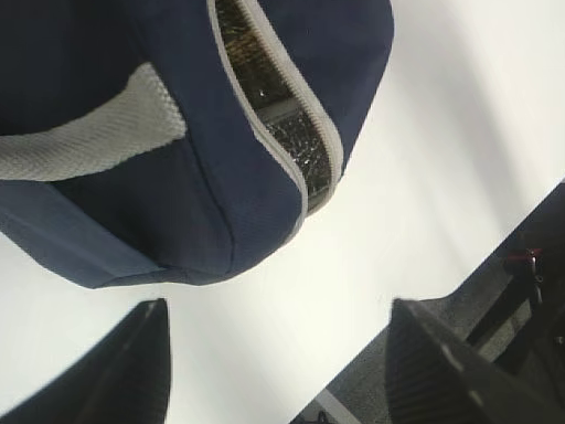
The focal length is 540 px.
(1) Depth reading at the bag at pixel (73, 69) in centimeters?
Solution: 13.8 centimeters
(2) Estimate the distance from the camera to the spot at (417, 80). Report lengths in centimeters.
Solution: 47.6 centimeters
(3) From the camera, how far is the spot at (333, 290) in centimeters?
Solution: 43.2 centimeters
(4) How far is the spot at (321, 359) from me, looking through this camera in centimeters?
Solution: 42.9 centimeters
